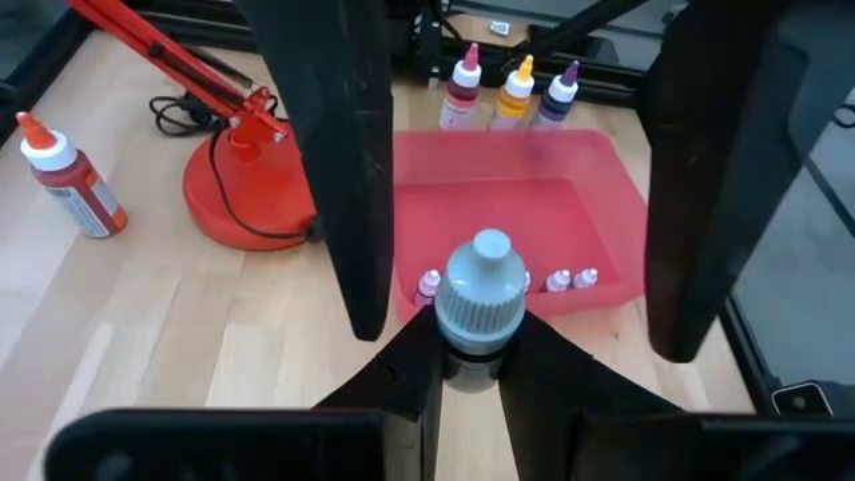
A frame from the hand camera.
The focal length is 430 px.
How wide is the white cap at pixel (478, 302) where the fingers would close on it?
approximately 1.6 centimeters
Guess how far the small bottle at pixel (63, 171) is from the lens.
approximately 31.0 centimeters
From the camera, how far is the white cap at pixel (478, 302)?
approximately 7.8 centimeters
